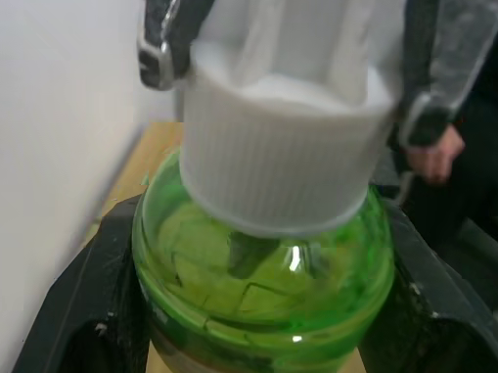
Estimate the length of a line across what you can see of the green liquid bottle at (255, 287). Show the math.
True size ≈ 3.9 cm
Endpoints: (135, 264), (377, 312)
Apparent size = √((377 - 135)² + (312 - 264)²) = 247 px
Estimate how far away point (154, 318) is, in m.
0.06
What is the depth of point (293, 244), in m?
0.06
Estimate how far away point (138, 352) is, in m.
0.06
